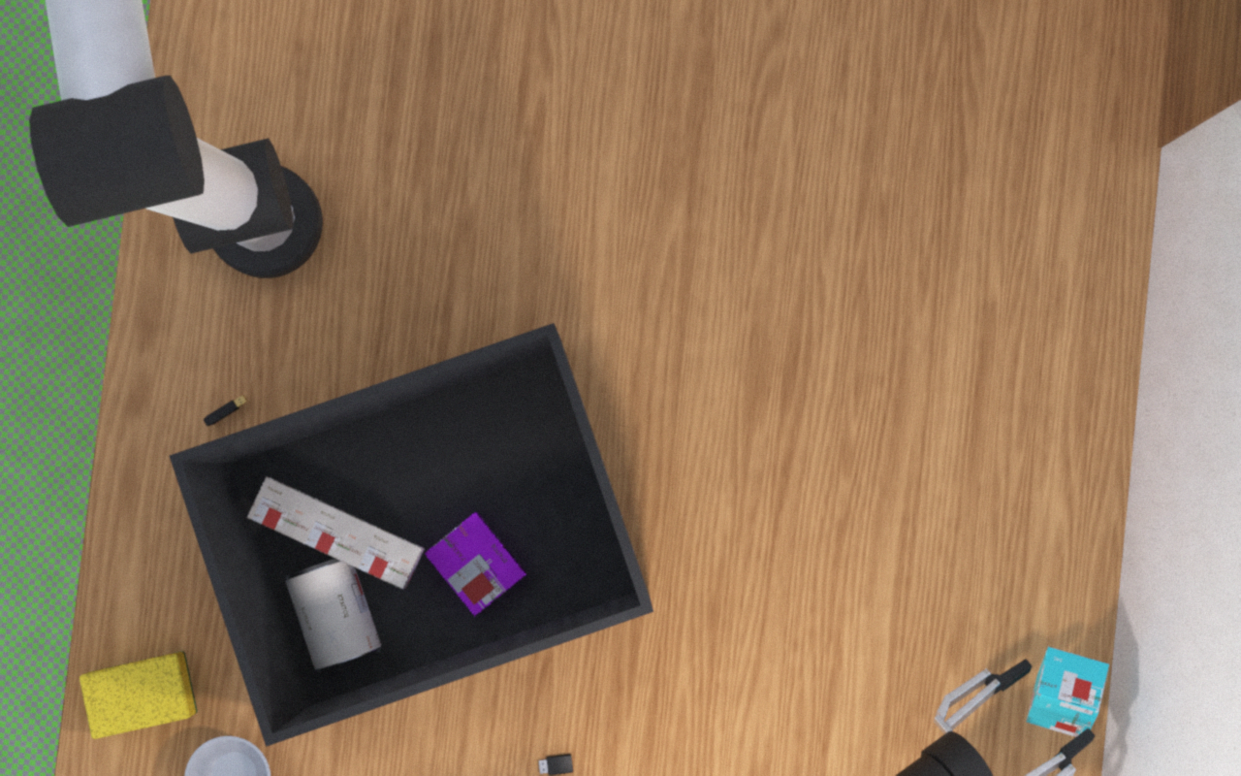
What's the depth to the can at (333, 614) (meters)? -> 1.89 m
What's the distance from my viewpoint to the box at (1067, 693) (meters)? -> 1.83 m
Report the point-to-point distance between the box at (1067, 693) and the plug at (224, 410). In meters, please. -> 0.95 m
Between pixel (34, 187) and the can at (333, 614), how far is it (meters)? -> 1.04 m
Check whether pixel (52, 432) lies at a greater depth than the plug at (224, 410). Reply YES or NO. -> YES
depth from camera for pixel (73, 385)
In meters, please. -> 2.59 m
